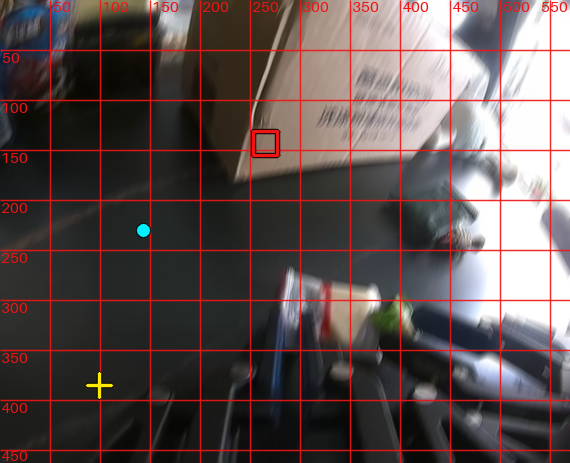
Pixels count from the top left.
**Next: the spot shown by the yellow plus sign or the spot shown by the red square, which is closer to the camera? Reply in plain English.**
The spot shown by the yellow plus sign, it seems.

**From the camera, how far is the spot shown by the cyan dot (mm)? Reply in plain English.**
The depth is 139 millimetres.

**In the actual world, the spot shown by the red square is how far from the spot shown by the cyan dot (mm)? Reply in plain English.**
Best guess: 90 millimetres.

